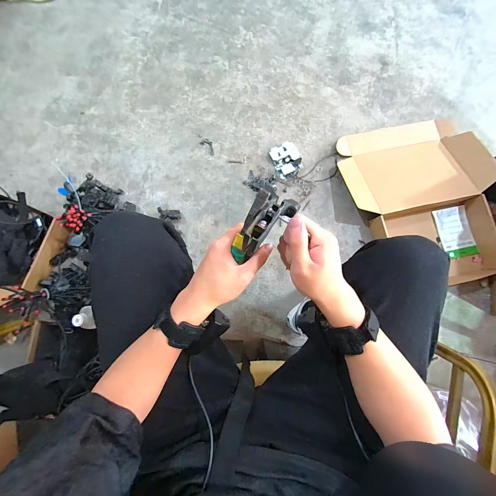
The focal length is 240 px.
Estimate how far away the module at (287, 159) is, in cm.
88.2
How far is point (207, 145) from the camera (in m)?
0.899
